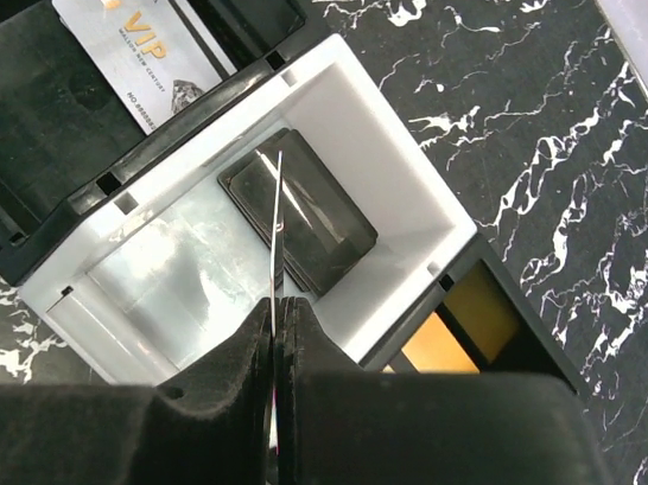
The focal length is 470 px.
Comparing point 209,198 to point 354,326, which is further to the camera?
point 209,198

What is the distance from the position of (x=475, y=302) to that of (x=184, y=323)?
16.7 centimetres

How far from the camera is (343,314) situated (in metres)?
0.237

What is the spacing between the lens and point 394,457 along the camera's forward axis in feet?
0.101

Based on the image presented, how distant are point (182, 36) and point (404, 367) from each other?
23.9cm

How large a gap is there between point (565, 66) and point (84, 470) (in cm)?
45.0

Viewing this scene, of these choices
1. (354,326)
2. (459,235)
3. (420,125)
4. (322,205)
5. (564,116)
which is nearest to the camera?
(354,326)

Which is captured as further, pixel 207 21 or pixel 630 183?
pixel 630 183

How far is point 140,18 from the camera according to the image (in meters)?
0.249

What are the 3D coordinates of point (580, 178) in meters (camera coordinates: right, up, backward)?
(0.210, 0.052, -0.389)

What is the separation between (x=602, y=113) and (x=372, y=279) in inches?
11.44

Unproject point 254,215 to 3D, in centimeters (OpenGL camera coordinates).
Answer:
(-4.0, 1.6, -26.8)

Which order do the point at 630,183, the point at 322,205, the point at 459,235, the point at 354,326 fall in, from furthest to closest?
the point at 630,183 → the point at 322,205 → the point at 459,235 → the point at 354,326

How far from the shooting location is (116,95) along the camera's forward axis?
0.804ft

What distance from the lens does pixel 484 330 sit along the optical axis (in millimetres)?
291

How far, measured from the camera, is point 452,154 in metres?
0.338

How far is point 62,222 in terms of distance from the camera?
0.171m

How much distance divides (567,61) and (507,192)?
0.135m

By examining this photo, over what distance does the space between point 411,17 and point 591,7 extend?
191 millimetres

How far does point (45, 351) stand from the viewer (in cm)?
22.6

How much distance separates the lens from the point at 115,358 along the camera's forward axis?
202mm

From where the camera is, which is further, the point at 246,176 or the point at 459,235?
the point at 246,176

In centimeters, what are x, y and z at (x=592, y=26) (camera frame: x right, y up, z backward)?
(23.0, 18.5, -41.0)
